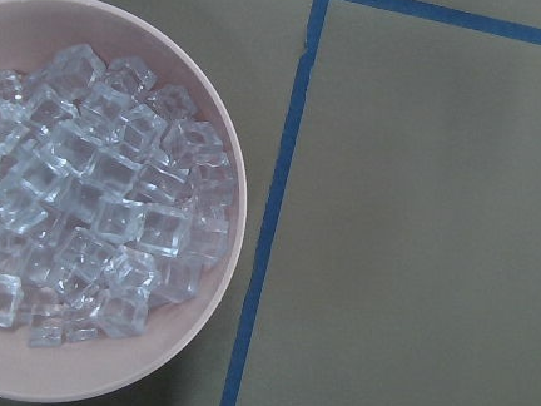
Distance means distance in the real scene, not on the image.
Between the spot at pixel 183,232 and the spot at pixel 219,31, the distance is fourteen centimetres.
The distance between the lens and the spot at pixel 64,156 is thirty-three centimetres.
Straight-line distance, the spot at pixel 497,110 to the spot at pixel 471,162: four centimetres.
Judging by eye, the spot at pixel 219,31 is thirty-eight centimetres from the camera.
